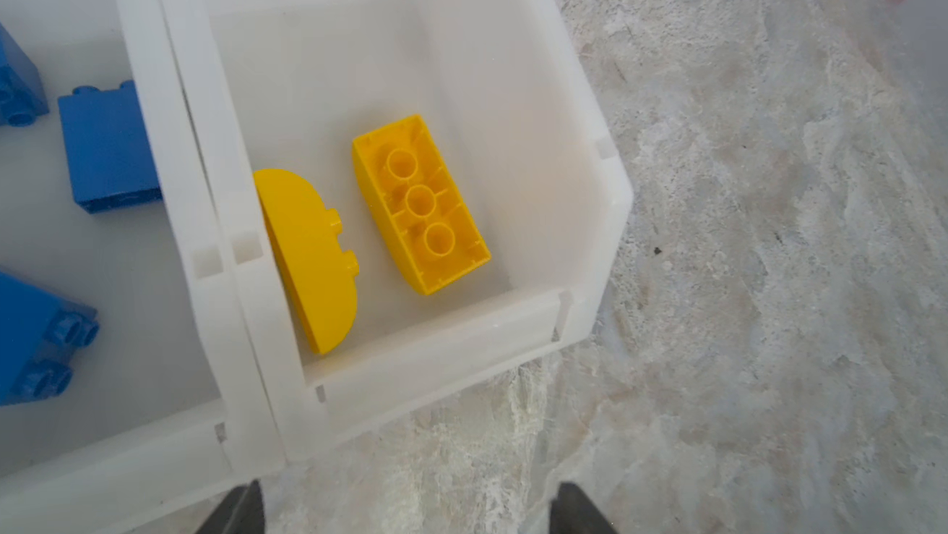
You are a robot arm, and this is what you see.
Q: For alignment with the containers at pixel (474,48), how should the TCP move across and up or down in its own frame in millimeters?
A: Right by 30 mm and up by 60 mm
Q: The containers at pixel (474,48) — depth in millimeters?
A: Around 200 mm
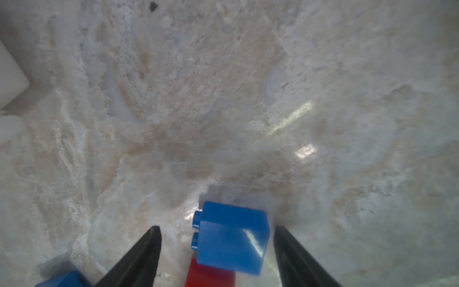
Q: The tipped blue cube — depth in millimeters?
A: Around 88 mm
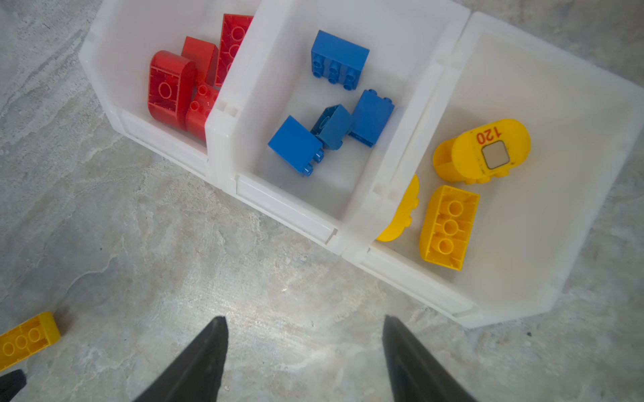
Q: The yellow bricks at pixel (449,226) — depth in millimeters?
A: Around 201 mm
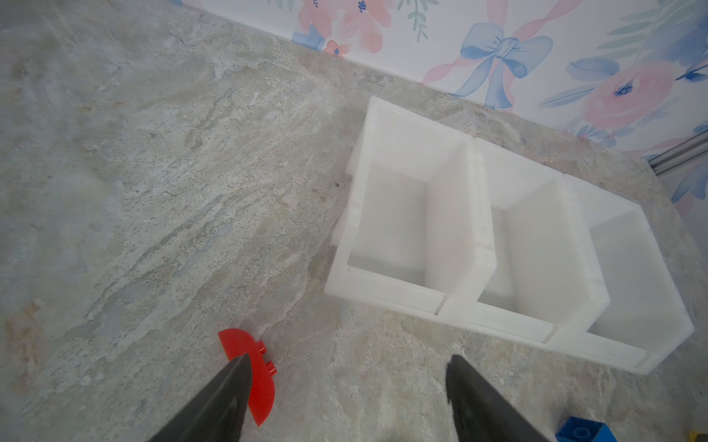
Q: The curved red lego at pixel (260,367) — depth in millimeters?
A: Around 176 mm
